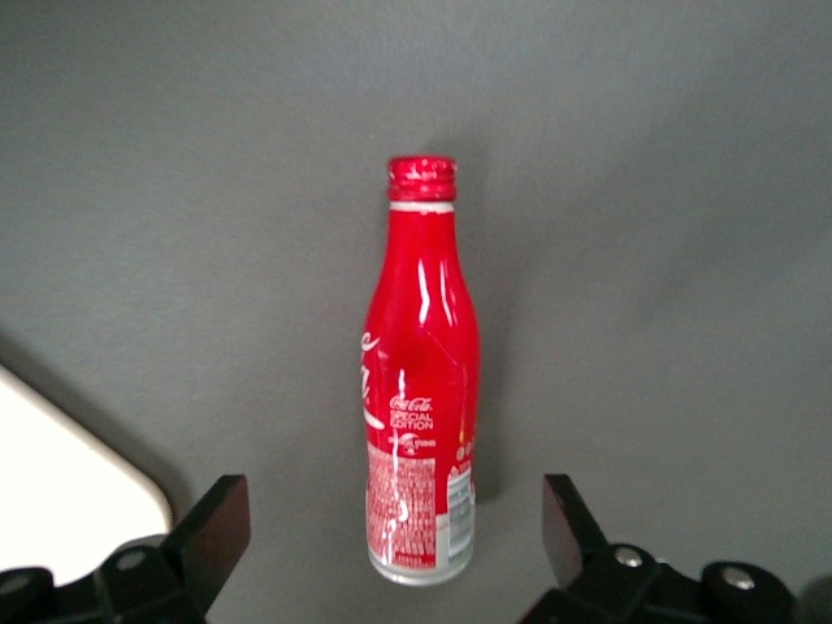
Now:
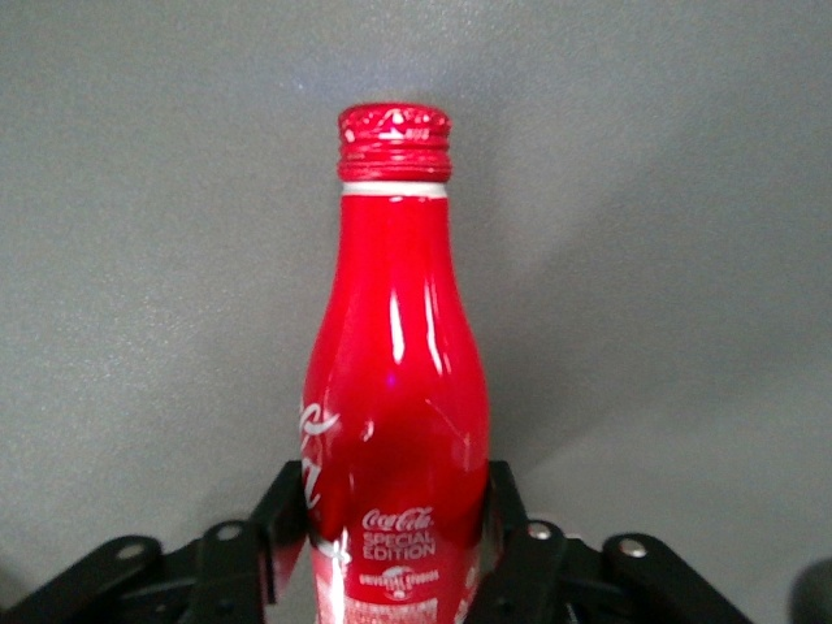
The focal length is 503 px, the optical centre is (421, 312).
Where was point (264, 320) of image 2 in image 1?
[335, 293]
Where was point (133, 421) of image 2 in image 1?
[249, 361]
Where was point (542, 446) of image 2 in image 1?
[517, 373]
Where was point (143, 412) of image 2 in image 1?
[256, 354]
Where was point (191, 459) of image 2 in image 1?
[287, 385]
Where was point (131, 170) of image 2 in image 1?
[251, 198]
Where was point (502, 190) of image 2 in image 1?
[487, 206]
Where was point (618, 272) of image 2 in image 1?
[563, 258]
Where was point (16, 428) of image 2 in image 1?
[174, 366]
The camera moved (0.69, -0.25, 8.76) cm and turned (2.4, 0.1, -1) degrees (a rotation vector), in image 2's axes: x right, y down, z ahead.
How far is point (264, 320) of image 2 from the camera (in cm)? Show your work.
Match in image 1: (335, 293)
Lens distortion: small
Corrected for the turn = (335, 293) rotated by (-2.4, -0.1, 1) degrees = (334, 313)
Shift in x = 334 - 264 = 70 px
Pixels from centre = 334 - 421 = -87 px
Depth = (focal length * move right - pixels from centre * move ahead) / shift = (503 * 0.69 - (-87) * 8.76) / 70 = (347.07 - (-762.12)) / 70 = 1109.19 / 70 = 15.8 cm
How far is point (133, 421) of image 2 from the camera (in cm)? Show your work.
Match in image 1: (249, 361)
Lens distortion: small
Corrected for the turn = (249, 361) rotated by (-2.4, -0.1, 1) degrees = (246, 379)
Shift in x = 246 - 133 = 113 px
Pixels from centre = 246 - 421 = -175 px
Depth = (focal length * move right - pixels from centre * move ahead) / shift = (503 * 0.69 - (-175) * 8.76) / 113 = (347.07 - (-1533)) / 113 = 1880.07 / 113 = 16.6 cm
